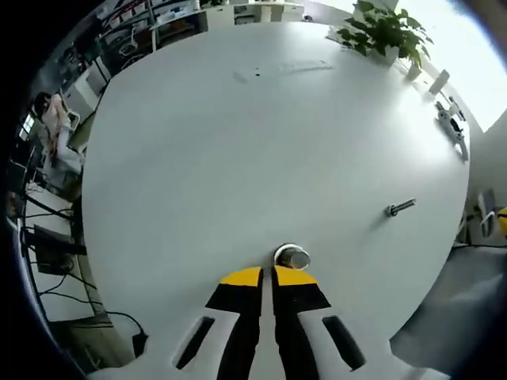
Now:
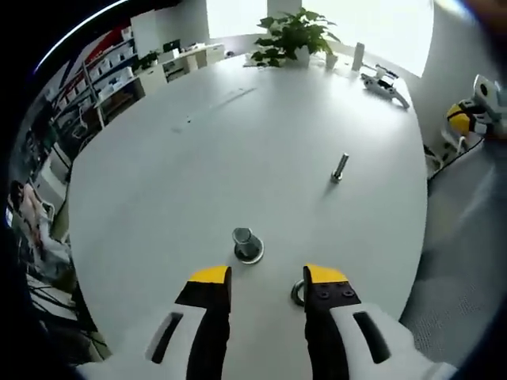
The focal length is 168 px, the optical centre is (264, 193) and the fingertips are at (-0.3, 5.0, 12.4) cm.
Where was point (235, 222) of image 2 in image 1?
[273, 218]
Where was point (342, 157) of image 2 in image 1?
[408, 201]
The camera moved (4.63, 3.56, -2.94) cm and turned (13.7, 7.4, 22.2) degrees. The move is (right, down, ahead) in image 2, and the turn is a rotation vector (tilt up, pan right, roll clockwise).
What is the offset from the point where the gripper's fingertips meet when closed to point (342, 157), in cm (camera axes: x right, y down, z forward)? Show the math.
Match in image 1: (408, 201)
Lens distortion: too large to triangulate
Depth ≈ 22.0 cm
Right of the camera ≈ 11.3 cm
Down from the camera ≈ -5.1 cm
Offset = (right, down, depth) - fingertips = (11.3, -5.1, 22.0) - (-0.3, 5.0, 12.4) = (11.6, -10.1, 9.6) cm
Between the fingers? no
